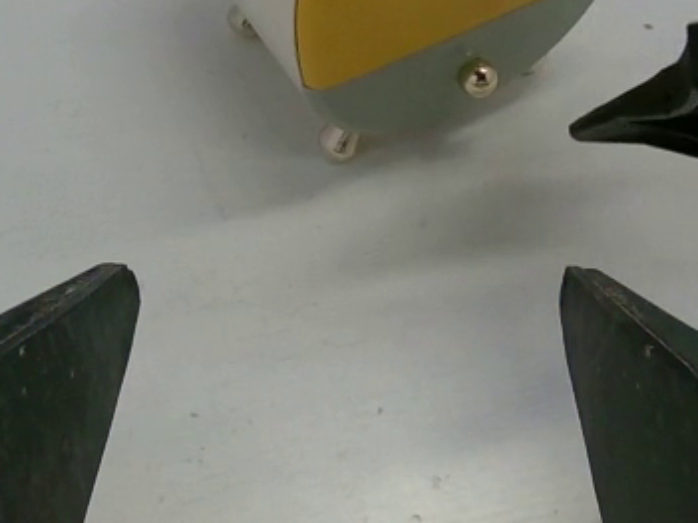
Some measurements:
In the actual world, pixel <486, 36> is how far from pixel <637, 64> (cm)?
About 17.0 centimeters.
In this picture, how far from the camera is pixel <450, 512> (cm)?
About 38.9 centimeters.
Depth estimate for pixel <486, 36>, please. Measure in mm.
About 434 millimeters.
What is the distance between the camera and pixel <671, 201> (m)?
About 0.485 meters.
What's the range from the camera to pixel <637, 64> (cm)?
About 54.4 centimeters.
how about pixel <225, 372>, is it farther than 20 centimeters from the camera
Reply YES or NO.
YES.
